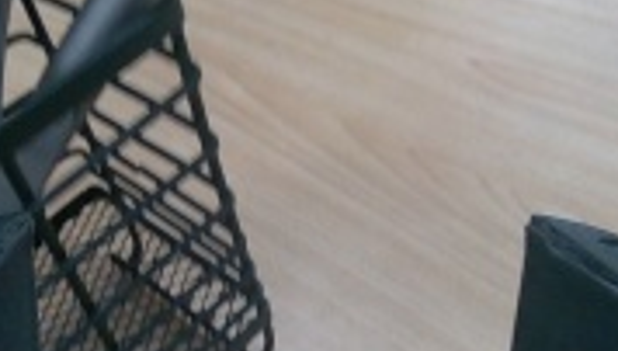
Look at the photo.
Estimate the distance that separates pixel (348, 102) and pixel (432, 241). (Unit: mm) About 78 millimetres.
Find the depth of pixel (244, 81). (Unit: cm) About 32.7 centimetres.
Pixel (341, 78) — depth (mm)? About 320 millimetres.
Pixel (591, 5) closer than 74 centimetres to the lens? Yes.
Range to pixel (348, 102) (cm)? About 30.9 centimetres.
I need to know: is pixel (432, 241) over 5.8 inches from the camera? Yes.
